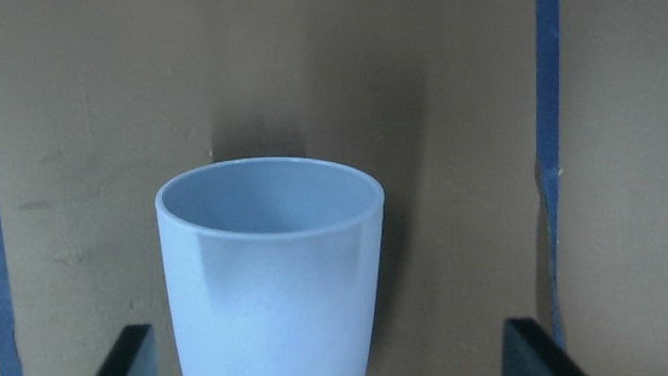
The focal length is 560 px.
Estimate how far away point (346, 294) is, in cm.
18.0
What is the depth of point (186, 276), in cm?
18.2
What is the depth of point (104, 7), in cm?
22.3
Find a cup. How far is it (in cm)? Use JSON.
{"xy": [271, 238], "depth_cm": 16.5}
